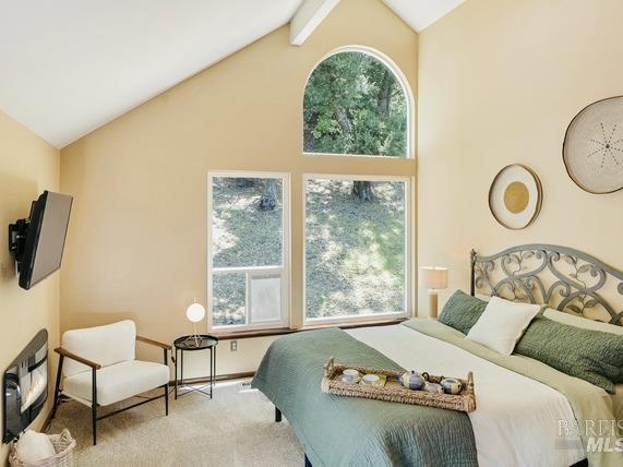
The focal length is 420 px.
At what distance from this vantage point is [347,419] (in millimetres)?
2155

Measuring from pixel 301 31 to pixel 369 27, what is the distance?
108cm

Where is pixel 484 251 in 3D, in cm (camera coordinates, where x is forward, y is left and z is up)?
(399, -163, -17)

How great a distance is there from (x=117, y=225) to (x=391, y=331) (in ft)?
8.75

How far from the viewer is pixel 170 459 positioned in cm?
277

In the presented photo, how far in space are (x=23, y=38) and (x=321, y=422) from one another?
7.60 ft

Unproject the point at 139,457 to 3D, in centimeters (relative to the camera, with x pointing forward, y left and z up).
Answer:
(278, 117, -152)

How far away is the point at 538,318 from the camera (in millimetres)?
3075

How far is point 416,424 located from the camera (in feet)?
6.69

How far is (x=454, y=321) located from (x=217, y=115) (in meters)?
2.94

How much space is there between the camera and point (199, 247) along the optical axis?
408cm

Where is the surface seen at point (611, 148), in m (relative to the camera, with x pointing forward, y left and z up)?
(2.89, -2.03, 0.57)

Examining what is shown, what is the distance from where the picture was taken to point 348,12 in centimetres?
459

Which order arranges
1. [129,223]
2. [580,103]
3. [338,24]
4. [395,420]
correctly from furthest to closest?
1. [338,24]
2. [129,223]
3. [580,103]
4. [395,420]

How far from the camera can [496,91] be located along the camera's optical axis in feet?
12.6

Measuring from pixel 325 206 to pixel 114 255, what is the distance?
220 cm

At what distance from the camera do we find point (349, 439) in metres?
2.07

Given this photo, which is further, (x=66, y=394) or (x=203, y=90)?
(x=203, y=90)

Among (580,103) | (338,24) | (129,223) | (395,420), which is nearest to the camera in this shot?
(395,420)

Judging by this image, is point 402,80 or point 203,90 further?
point 402,80

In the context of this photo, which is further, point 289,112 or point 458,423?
point 289,112

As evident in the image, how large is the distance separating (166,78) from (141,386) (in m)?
2.51

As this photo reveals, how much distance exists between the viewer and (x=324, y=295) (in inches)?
182
